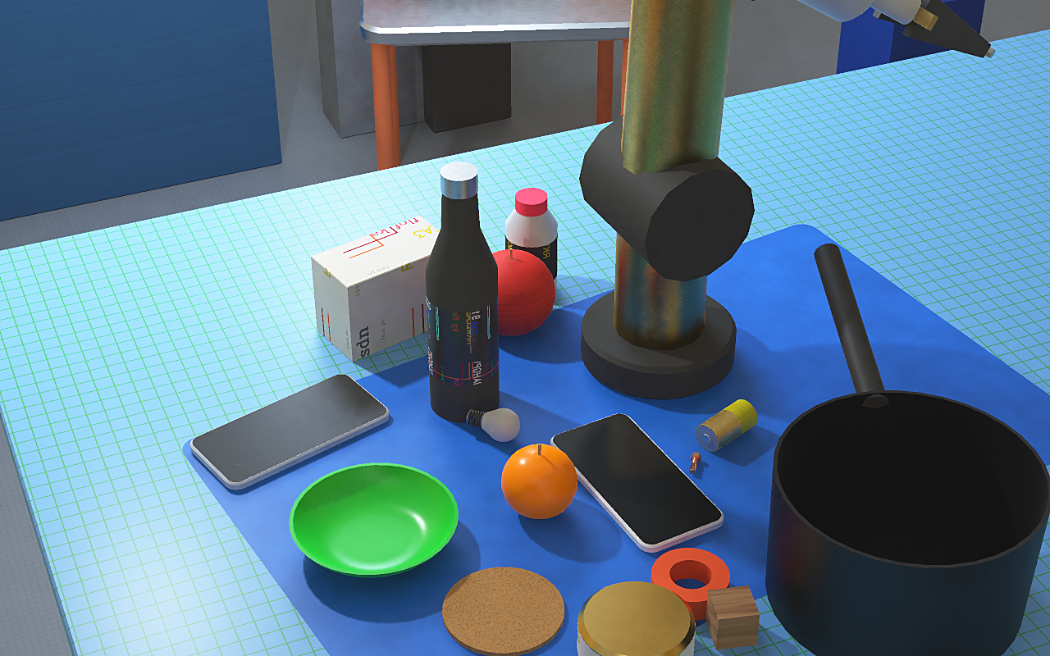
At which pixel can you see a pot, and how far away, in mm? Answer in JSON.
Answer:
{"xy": [900, 510], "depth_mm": 1453}

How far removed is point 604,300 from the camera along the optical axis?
5.384 ft

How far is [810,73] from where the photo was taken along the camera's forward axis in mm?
3564

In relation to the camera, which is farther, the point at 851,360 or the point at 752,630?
the point at 851,360

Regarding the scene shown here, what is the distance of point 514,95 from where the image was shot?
3491mm

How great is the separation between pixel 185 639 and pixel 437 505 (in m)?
0.225

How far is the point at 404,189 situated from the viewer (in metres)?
1.869

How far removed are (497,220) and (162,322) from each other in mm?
354

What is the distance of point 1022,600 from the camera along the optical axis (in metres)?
1.311

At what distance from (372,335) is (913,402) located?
0.492 m

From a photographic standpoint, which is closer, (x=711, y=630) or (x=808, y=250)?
(x=711, y=630)

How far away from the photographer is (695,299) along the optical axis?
156.1 cm

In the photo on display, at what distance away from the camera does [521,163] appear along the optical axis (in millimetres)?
1911

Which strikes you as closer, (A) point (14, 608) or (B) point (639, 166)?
(B) point (639, 166)

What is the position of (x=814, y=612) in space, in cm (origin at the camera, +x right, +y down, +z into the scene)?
(20.9, 20.5, 130.7)

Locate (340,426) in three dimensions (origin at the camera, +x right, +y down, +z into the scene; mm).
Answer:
(-156, 84, 1535)

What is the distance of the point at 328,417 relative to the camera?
60.83 inches

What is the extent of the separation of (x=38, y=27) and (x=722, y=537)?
1.908m
